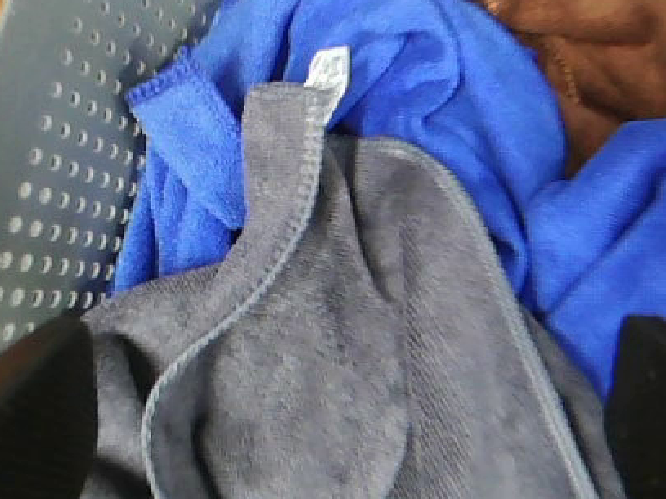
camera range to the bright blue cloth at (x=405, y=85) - 28 cm.
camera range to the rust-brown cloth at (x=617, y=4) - 30 cm.
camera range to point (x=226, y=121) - 26 cm.
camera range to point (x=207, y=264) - 27 cm.
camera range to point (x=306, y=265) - 26 cm.
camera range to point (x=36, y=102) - 23 cm.
